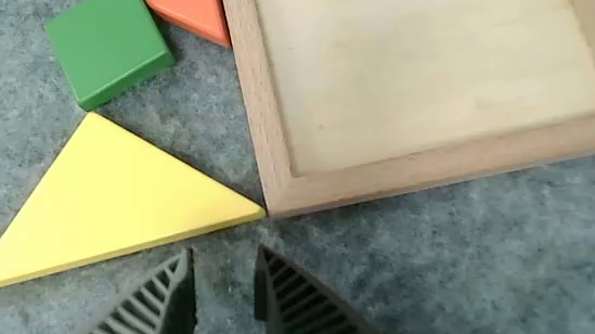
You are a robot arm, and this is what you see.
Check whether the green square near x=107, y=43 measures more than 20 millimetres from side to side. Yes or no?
Yes.

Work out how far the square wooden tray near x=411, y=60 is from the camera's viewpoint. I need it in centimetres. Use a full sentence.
The square wooden tray near x=411, y=60 has a depth from the camera of 15.5 centimetres.

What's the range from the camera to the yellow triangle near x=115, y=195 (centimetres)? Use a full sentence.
The yellow triangle near x=115, y=195 has a depth from the camera of 15.0 centimetres.

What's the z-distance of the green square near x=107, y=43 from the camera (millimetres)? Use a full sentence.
The distance from the camera to the green square near x=107, y=43 is 162 millimetres.

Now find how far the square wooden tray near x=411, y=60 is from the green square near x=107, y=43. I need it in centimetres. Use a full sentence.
Going straight from the green square near x=107, y=43 to the square wooden tray near x=411, y=60 covers 9.8 centimetres.

